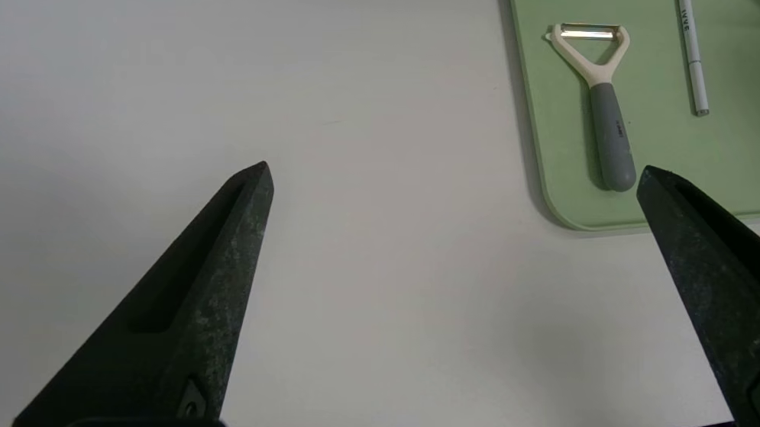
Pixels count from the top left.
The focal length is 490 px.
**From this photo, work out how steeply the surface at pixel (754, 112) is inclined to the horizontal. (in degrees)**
about 0 degrees

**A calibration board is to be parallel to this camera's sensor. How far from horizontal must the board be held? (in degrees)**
about 14 degrees

